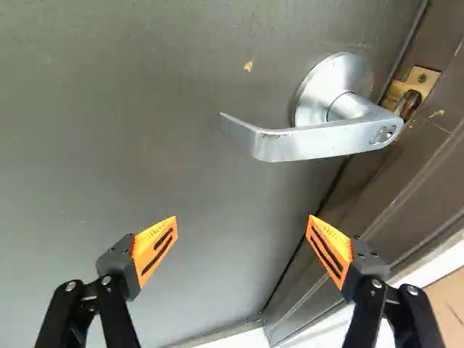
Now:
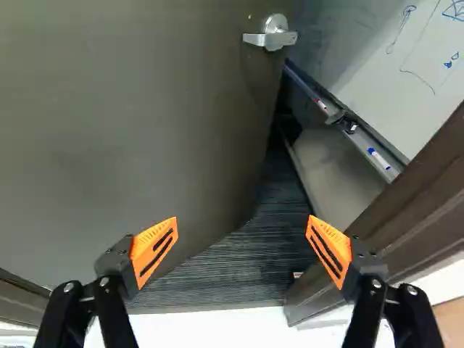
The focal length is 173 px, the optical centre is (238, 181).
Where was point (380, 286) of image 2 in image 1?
on the gripper
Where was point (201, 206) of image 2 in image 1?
hidden
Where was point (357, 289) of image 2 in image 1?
on the gripper
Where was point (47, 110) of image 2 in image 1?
out of view
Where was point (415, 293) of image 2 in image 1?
on the gripper
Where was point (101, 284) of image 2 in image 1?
on the gripper
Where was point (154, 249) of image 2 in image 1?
on the gripper
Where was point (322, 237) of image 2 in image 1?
on the gripper
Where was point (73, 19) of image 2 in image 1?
out of view
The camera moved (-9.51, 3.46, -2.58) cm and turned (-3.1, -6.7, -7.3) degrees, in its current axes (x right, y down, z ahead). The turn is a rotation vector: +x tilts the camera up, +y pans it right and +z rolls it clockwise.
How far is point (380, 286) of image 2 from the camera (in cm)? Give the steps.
In image 1: it moves with the camera, so can't triangulate
Depth by eye ≈ 10.2 cm
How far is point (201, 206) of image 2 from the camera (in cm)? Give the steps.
In image 1: hidden, so can't triangulate
Depth by eye ≈ 77.1 cm
